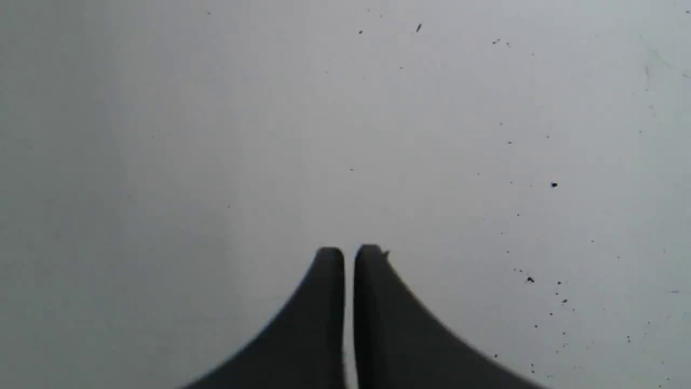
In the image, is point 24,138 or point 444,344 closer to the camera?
point 444,344

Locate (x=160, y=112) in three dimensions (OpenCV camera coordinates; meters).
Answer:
(-0.093, -0.028, 0.254)

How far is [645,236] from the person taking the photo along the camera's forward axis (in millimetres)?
245

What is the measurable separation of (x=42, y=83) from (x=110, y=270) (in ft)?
0.34

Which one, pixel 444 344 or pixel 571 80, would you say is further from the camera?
pixel 571 80

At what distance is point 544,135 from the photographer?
0.799 ft

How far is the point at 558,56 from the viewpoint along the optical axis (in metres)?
0.24

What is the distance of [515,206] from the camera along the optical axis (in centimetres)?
24.7

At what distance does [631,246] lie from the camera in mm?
246

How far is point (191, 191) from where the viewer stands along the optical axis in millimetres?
257

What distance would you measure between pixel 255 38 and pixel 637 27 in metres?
0.19

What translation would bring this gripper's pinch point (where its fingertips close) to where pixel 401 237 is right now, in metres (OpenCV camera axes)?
(0.030, 0.008, 0.131)

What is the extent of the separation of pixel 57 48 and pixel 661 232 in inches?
12.64

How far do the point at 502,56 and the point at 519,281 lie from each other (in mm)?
114

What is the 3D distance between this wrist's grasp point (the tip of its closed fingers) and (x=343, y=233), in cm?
13.2

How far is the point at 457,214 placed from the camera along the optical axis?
249 millimetres

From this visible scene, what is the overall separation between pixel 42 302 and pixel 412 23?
0.808 ft

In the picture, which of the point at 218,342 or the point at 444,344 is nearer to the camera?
the point at 444,344

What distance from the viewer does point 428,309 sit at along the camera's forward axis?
25.5cm

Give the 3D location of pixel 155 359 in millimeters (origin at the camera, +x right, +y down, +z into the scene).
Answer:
(-100, 105, 266)

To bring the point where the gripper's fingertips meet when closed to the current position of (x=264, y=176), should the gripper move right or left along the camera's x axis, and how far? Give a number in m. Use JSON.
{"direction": "left", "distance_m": 0.041}

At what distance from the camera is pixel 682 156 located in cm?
24.1

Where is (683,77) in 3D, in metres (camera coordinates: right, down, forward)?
(0.166, -0.043, 0.237)

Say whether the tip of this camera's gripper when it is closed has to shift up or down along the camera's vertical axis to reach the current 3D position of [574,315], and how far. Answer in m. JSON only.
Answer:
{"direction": "down", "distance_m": 0.047}
